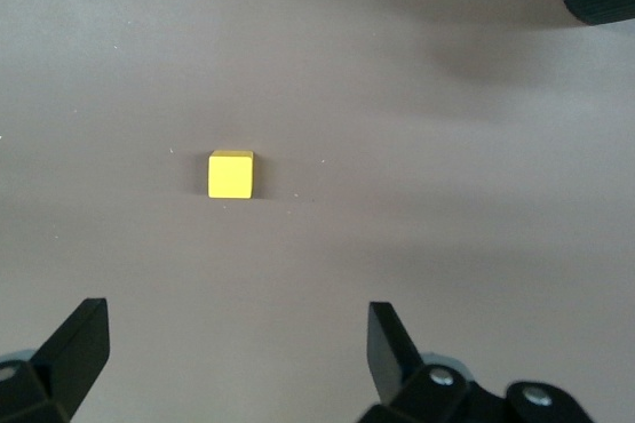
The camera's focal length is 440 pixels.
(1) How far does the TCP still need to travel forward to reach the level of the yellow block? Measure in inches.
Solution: 14.0 inches
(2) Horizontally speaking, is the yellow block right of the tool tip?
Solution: no
